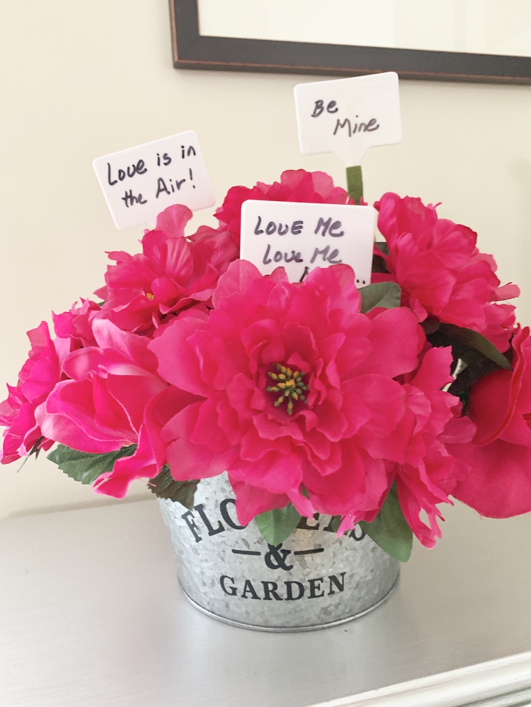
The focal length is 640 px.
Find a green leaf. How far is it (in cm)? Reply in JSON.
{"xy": [86, 462], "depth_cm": 40.3}
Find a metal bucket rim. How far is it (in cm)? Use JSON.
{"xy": [290, 628], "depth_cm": 43.8}
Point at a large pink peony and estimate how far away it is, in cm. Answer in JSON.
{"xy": [290, 392], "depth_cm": 32.7}
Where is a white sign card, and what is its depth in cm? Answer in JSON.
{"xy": [308, 237], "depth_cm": 37.5}
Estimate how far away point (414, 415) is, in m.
0.322
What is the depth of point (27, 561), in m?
0.564
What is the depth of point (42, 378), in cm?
38.5
